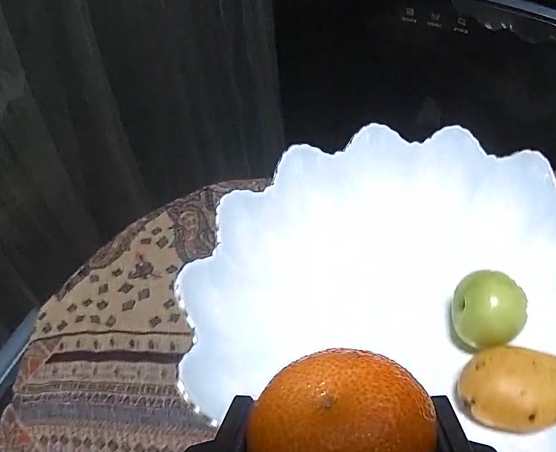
### Compute the depth of the white scalloped bowl @ (274,268) in camera coordinates. Give it in cm. Just the number.
28.0

### The white scalloped bowl @ (274,268) from the point at (439,318), distance? Give it in cm. Just the number.
11.2

### What's the distance to the point at (432,90) from the camera position? Give it in cm. Just the number.
45.9

### distance from camera to the point at (220,146)? Give it in cm. Just the number.
58.7

### Report the depth value at the point at (188,399). Give it in cm. Just the number.
18.7

### Ranking the point at (88,328) and the point at (231,336) by distance from the camera, which comes out farther?
point at (88,328)

### How far does the point at (350,102) lie from the point of view of this shot? Give it in cm. Just the number.
53.4

### what is distance of the point at (439,318) to the camera
Give it in cm. Just the number.
26.5

